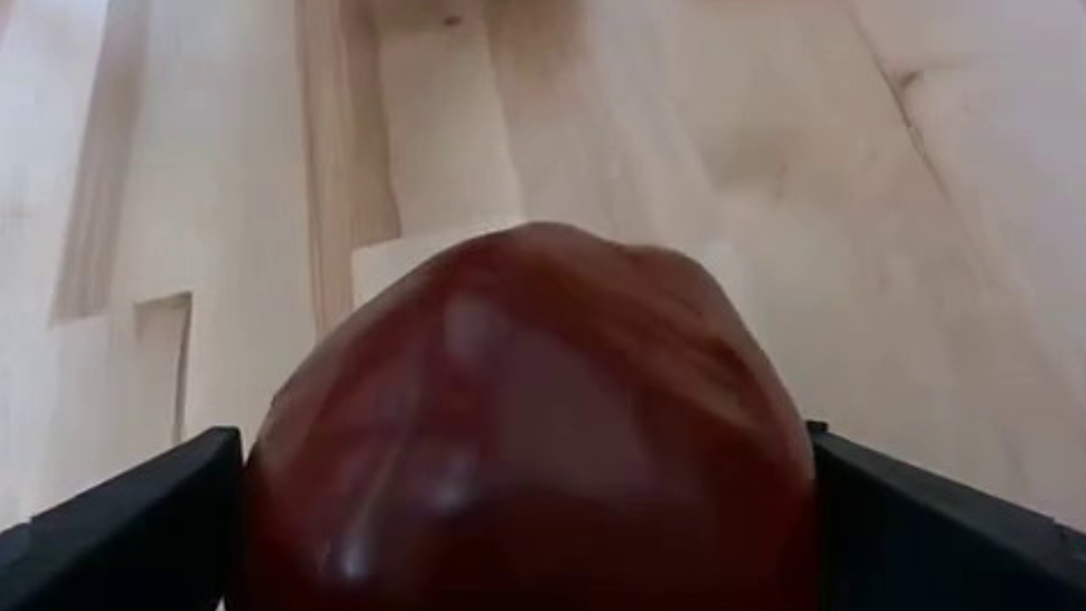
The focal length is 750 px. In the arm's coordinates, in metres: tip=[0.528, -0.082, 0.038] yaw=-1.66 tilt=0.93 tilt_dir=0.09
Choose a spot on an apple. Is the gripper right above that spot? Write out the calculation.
Apple: at (524, 487)
Where the gripper would land: (518, 459)
Offset right in the picture ≈ 0.004 m
Offset up in the picture ≈ -0.015 m
Picture right, in the arm's axes = (cos(yaw), sin(yaw)) = (cos(-1.66), sin(-1.66)) = (-0.089, -0.996)
Picture up, in the arm's axes = (-sin(yaw), cos(yaw)) = (0.996, -0.089)
Move = offset right * picture right + offset up * picture up = 0.004 * (-0.089, -0.996) + (-0.015) * (0.996, -0.089) = (-0.015, -0.003) m
Target = tip + move = (0.528, -0.082) + (-0.015, -0.003) = (0.513, -0.085) m
Distance to move = sqrt((-0.015)^2 + (-0.003)^2) = 0.015 m
Lined up (within 0.02 m)? 0.015 < 0.02, so yes
